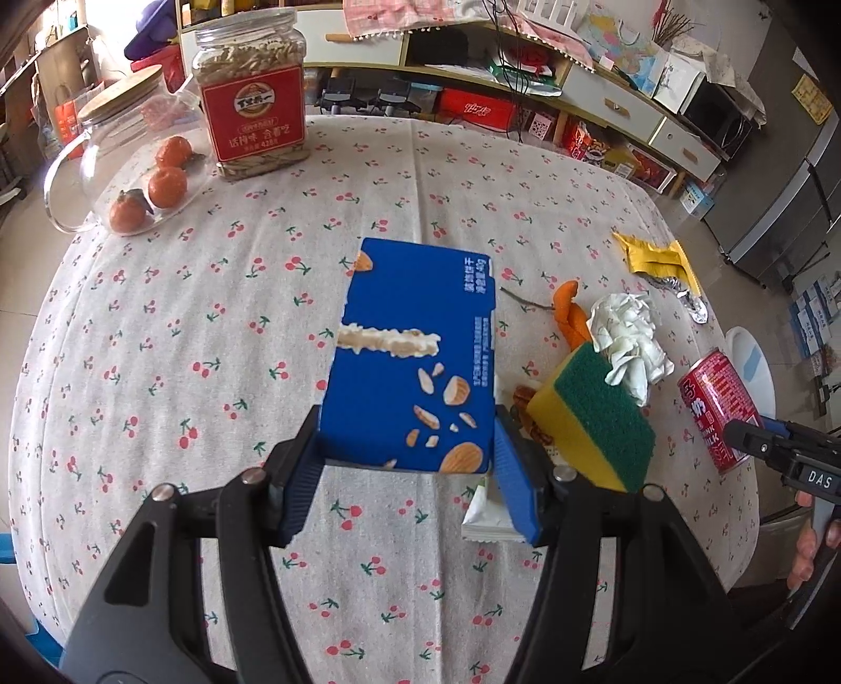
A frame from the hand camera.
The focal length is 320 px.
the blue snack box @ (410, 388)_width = 5.6 cm.
